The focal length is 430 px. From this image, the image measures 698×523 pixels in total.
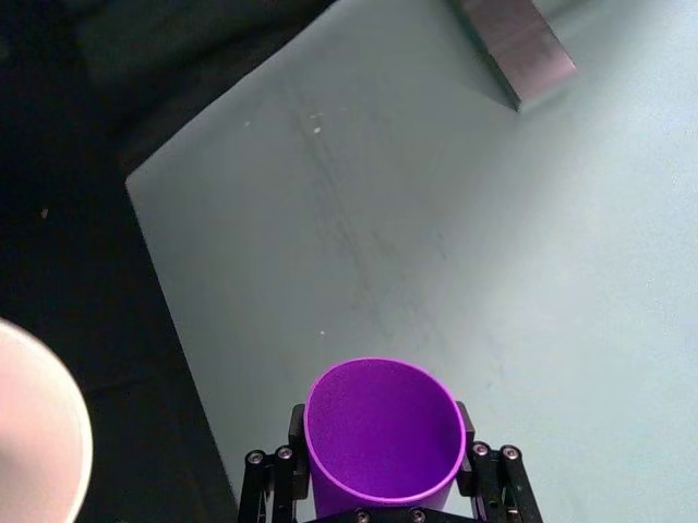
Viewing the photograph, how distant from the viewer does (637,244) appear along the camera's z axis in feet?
1.976

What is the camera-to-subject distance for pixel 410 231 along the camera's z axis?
696 millimetres

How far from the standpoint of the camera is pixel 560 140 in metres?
0.647

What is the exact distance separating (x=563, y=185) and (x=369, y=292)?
1.109 feet

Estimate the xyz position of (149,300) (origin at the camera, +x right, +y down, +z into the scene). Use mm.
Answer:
(-205, 39, 442)

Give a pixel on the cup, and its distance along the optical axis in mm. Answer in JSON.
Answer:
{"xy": [383, 435], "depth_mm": 165}

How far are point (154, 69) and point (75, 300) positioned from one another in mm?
525

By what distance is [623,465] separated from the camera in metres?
0.579

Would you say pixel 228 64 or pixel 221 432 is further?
pixel 221 432

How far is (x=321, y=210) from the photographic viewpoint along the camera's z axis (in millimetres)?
745

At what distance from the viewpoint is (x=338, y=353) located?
0.713m

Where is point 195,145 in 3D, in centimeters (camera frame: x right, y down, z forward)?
(-29.8, -22.8, 83.6)

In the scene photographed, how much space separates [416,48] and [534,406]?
1.980ft

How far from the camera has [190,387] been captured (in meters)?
0.433

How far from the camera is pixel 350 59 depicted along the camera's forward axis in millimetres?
758

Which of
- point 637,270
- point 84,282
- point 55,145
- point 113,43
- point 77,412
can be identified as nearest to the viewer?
point 77,412

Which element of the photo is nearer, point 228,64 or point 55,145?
point 55,145

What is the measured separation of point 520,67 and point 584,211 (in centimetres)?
23.7
